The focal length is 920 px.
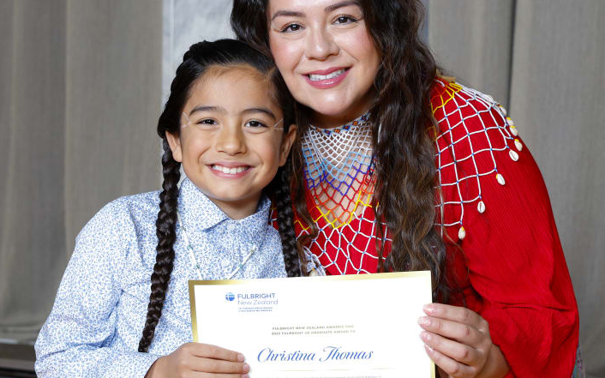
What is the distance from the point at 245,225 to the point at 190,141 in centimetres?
17

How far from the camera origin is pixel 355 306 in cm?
126

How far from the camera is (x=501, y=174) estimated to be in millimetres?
1482

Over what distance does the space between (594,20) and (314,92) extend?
1498mm

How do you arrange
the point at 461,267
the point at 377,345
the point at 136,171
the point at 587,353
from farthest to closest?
the point at 136,171, the point at 587,353, the point at 461,267, the point at 377,345

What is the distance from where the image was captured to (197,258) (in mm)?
1482

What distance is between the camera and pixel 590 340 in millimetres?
2745

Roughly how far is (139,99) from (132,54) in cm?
18

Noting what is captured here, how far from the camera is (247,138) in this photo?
1450mm

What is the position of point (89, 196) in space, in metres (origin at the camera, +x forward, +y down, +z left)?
(3.63, 0.03, 0.83)

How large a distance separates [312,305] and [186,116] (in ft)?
1.35

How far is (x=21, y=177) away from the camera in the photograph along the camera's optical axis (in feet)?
12.4

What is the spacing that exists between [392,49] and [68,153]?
2349mm

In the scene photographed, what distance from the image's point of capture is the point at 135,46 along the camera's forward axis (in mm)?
3533

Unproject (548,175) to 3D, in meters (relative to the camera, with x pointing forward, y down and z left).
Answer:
(2.78, -0.04, -0.75)

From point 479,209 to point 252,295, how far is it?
42 cm

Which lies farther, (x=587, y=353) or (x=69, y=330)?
(x=587, y=353)

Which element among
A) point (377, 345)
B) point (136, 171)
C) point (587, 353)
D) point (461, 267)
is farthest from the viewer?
point (136, 171)

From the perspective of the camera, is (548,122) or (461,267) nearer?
(461,267)

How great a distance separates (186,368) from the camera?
1.29 meters

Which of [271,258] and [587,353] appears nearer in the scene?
[271,258]

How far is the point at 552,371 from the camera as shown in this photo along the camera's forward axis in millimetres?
1401

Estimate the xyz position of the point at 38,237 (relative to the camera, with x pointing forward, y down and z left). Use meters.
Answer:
(3.80, 0.20, 1.08)
